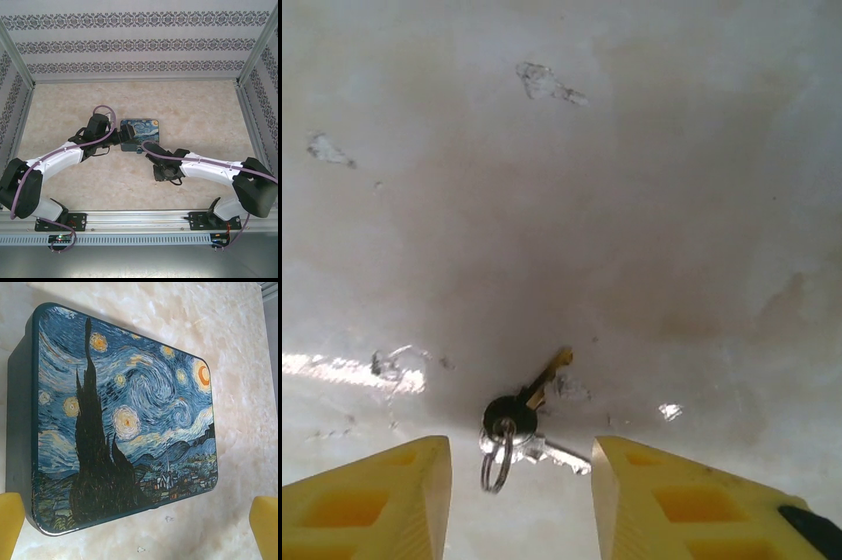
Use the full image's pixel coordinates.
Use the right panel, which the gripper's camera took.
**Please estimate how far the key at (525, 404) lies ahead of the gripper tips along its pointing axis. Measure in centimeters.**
That'd be 2 centimetres.

